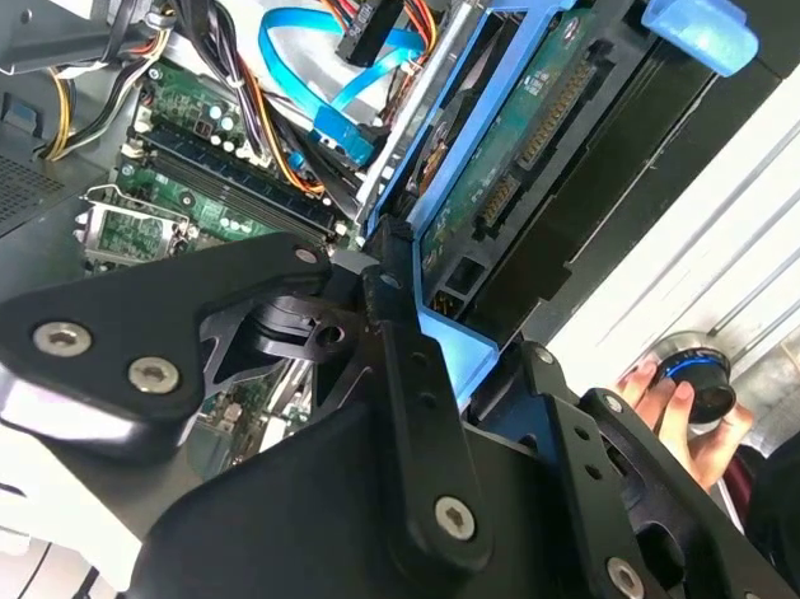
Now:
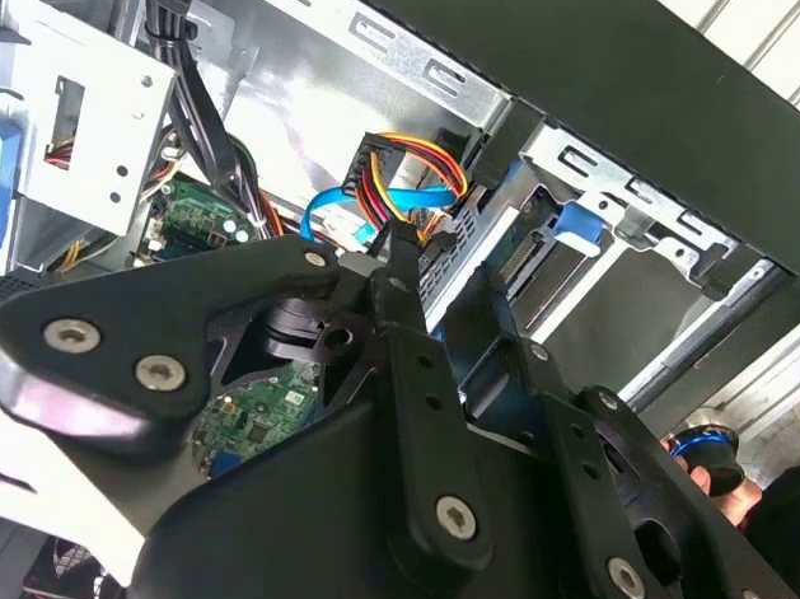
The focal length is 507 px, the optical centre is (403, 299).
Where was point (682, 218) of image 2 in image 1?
out of view
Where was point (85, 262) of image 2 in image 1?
[76, 154]
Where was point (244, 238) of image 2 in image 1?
[229, 126]
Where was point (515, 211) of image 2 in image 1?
[470, 8]
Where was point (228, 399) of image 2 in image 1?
hidden
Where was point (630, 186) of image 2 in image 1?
out of view
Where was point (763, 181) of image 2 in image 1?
out of view
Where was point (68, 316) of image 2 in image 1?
on the gripper
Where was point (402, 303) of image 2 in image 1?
on the gripper
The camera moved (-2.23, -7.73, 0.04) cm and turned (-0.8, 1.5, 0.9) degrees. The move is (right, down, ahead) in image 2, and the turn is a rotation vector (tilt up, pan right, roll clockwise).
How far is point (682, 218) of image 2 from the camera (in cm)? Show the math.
Match in image 1: out of view, so can't triangulate
Estimated depth ≈ 15.9 cm
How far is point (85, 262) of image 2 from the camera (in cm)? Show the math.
Match in image 1: (76, 154)
Lens distortion: small
Without the rotation = (76, 154) rotated by (0.8, -1.5, -0.9) degrees = (53, 149)
Parallax in y = 149 - 262 = -113 px
Pixels from centre = 149 - 299 = -150 px
Depth = (focal length × move down - pixels from centre × move ahead) / parallax = (507 × (-7.73) - (-150) × 0.04) / (-113) = (-3919.11 - (-6)) / (-113) = -3913.11 / (-113) = 34.6 cm
